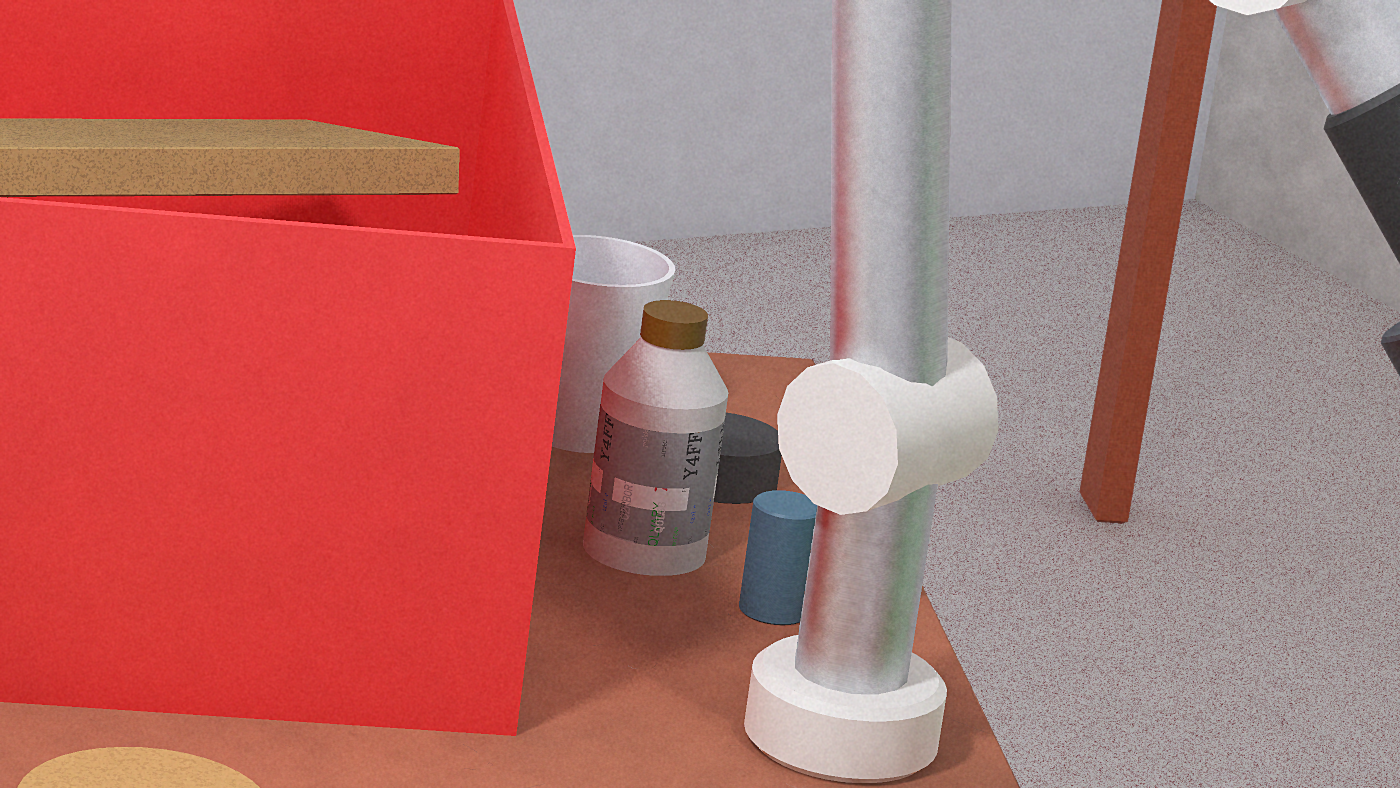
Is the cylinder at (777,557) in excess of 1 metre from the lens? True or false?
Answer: true
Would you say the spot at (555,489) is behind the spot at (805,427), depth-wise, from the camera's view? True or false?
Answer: true
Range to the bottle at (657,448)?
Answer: approx. 2.07 metres
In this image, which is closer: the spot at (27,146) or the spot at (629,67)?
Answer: the spot at (27,146)
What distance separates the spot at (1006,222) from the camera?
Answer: approx. 5.38 metres
